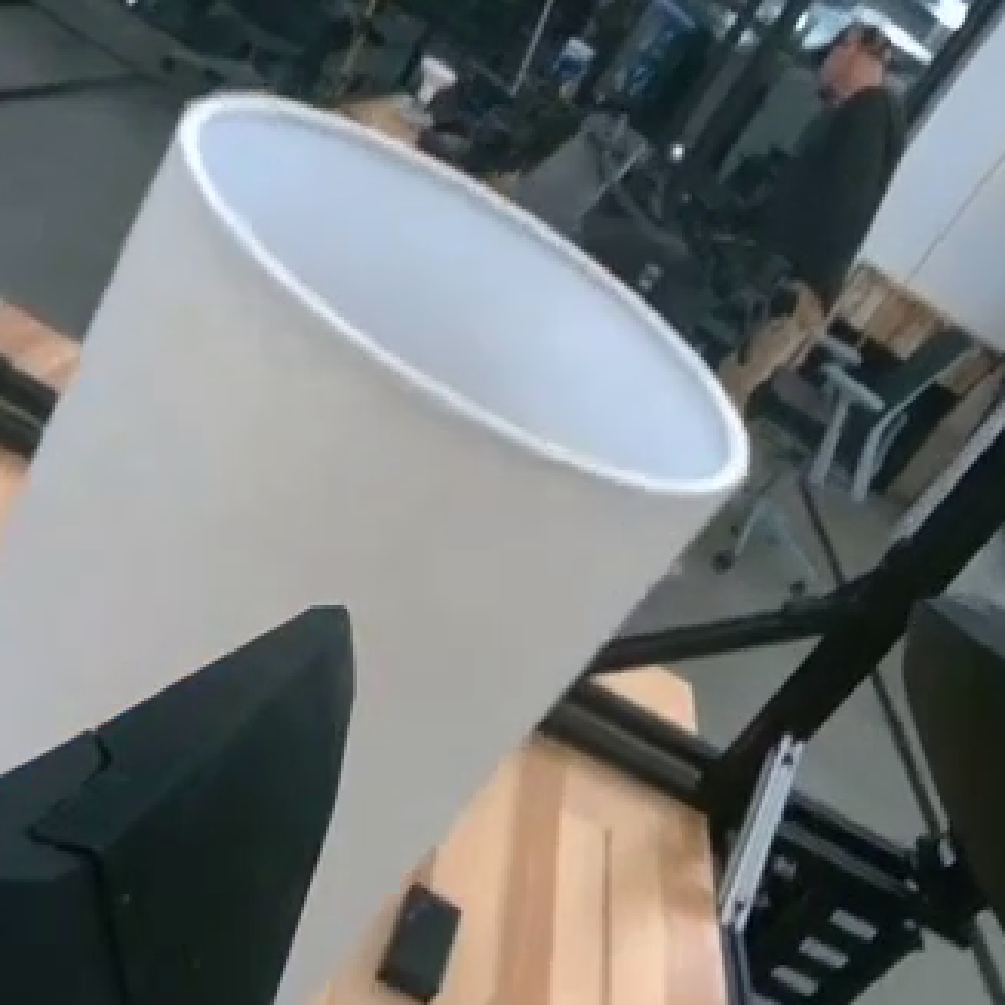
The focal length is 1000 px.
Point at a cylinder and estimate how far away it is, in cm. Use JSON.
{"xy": [367, 496], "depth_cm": 18.8}
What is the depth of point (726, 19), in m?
3.204
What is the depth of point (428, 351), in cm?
30.8
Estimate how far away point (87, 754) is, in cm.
6.9
